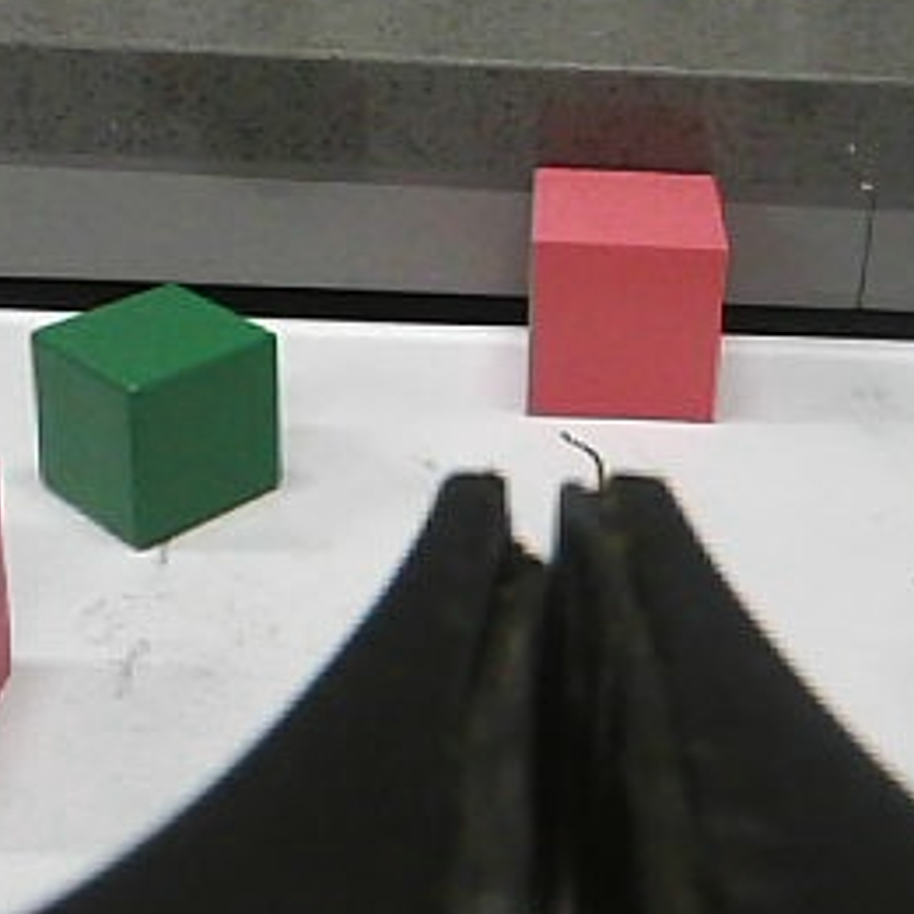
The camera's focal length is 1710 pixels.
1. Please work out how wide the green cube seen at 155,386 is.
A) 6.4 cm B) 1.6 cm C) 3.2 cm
A
